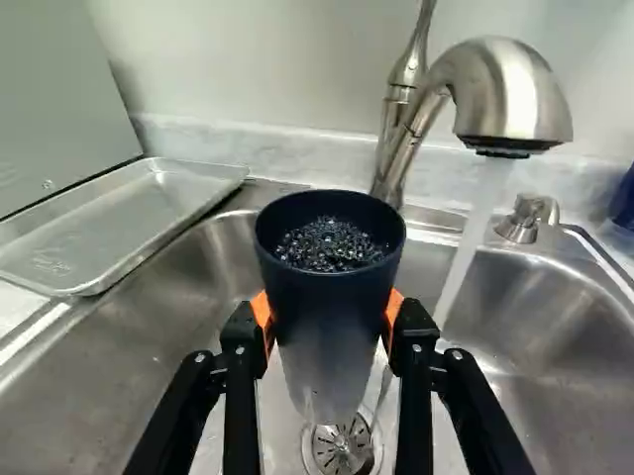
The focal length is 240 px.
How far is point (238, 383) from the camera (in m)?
0.106
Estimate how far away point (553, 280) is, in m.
0.303
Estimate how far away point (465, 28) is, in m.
0.306
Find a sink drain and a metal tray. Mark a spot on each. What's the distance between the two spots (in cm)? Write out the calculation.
Sink drain: pixel (342, 449), depth: about 32.1 cm
Metal tray: pixel (77, 241), depth: about 31.4 cm
Offset across the image: about 45.8 cm
Depth offset = 32.1 - 31.4 = 0.7 cm
Total distance = sqrt(offset across the image^2 + depth offset^2) = sqrt(45.8^2 + 0.7^2) = 45.8 cm
